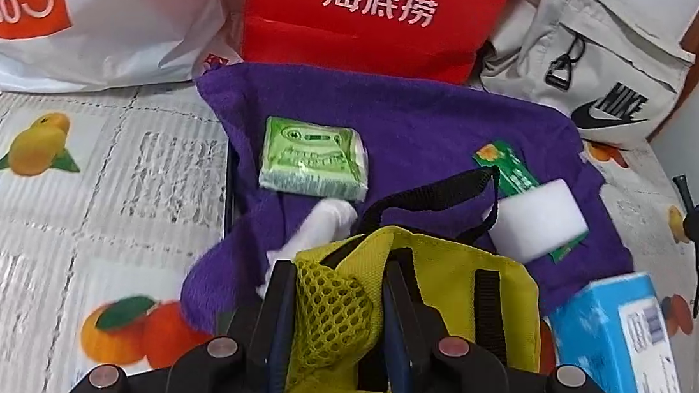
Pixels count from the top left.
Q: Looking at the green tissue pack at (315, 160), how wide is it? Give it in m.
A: Approximately 0.050m.
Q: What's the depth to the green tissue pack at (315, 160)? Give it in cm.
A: Approximately 25.9cm.
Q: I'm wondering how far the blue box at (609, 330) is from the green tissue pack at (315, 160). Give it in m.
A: Approximately 0.234m.
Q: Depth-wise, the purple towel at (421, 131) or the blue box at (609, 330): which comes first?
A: The blue box.
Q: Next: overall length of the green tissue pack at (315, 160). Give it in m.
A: Approximately 0.072m.
